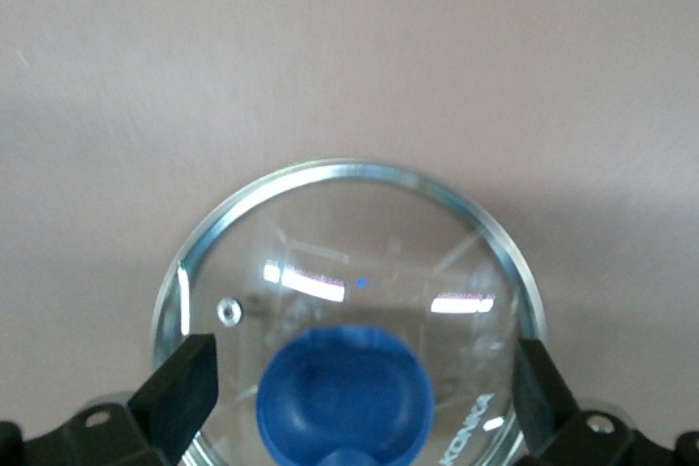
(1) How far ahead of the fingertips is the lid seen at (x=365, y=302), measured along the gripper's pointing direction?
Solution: About 63 mm.
